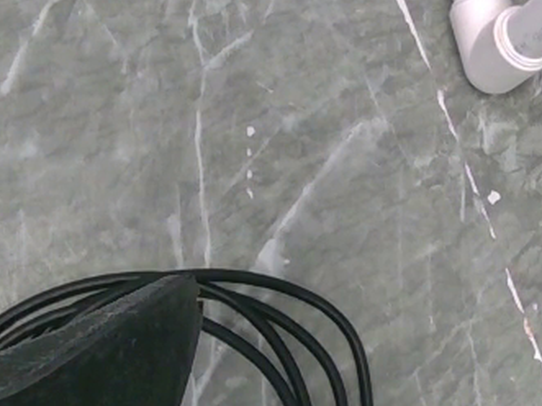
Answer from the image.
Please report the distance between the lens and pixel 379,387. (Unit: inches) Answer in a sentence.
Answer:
The range from the camera to pixel 379,387 is 12.8 in.
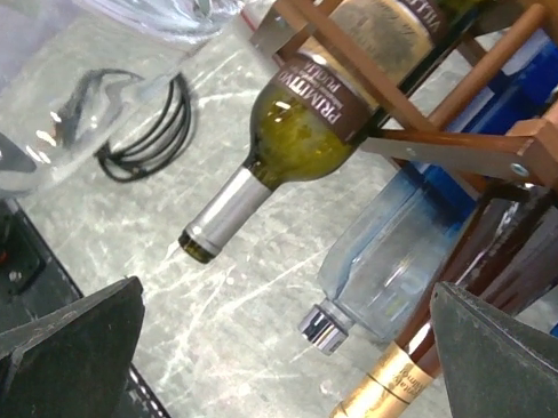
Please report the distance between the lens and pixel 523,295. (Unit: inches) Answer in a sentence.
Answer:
The range from the camera to pixel 523,295 is 9.7 in.
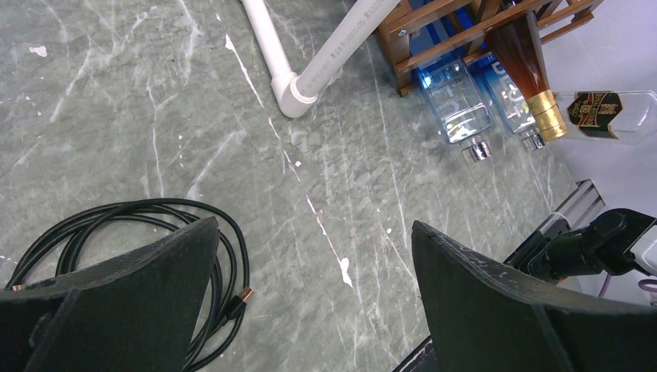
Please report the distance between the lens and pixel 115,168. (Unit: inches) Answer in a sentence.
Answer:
The range from the camera to pixel 115,168 is 11.7 in.
